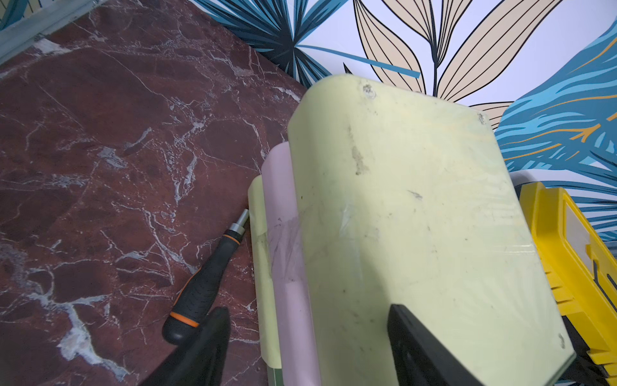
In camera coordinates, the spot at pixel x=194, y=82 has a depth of 0.34 m.
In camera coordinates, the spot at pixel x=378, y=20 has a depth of 0.32 m.
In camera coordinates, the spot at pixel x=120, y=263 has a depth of 0.24 m.
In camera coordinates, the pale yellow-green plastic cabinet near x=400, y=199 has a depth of 0.12 m.
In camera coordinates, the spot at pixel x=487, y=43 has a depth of 0.31 m.
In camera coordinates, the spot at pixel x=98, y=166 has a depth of 0.25 m.
